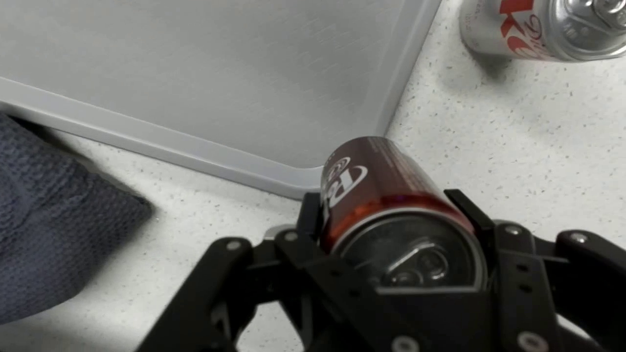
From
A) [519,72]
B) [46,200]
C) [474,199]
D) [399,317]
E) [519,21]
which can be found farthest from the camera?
[474,199]

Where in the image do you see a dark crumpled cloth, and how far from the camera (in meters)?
(59, 220), 0.247 meters

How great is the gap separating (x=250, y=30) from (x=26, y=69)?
16.5 centimetres

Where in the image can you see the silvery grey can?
[519, 29]

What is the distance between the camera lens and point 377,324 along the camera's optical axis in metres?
0.074

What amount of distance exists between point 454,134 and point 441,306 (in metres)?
0.221

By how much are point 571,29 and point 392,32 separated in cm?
11.6

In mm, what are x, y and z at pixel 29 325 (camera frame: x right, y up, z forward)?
(-273, -146, 340)

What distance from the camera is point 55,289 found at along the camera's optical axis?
274 millimetres

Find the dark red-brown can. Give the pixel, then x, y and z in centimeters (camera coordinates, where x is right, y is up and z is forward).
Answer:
(391,176), at (3.0, -0.2, 14.2)

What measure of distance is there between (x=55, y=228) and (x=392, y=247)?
0.245 metres

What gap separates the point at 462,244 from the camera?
127mm

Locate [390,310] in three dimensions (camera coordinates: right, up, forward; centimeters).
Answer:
(1.6, -3.0, 7.8)

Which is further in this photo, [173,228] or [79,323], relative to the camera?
[79,323]

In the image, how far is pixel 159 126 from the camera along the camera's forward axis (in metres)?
0.274

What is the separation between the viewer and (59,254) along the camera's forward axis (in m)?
0.261

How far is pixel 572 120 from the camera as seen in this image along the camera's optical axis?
0.283m

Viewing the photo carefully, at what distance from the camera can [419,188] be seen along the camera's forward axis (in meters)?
0.131

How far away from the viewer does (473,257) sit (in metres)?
0.128

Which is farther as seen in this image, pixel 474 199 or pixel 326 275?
pixel 474 199
